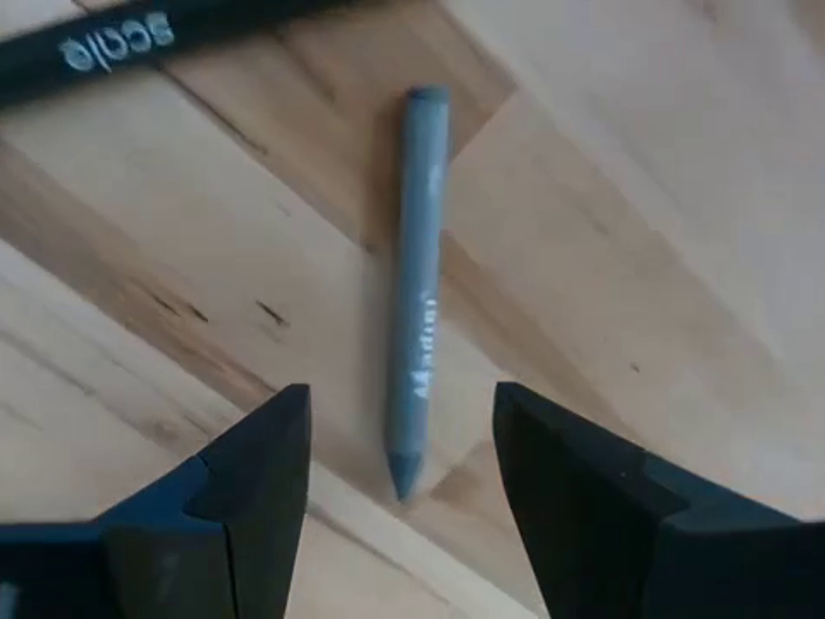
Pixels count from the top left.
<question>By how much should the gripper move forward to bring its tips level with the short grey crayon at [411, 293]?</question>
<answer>Looks like 1.2 centimeters.</answer>
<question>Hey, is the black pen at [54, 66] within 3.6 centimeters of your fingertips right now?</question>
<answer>Nope.</answer>
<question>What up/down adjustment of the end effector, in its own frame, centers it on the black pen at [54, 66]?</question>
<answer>Move the gripper 6.2 centimeters up.</answer>
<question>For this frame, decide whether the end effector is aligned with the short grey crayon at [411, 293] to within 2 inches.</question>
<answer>Yep.</answer>
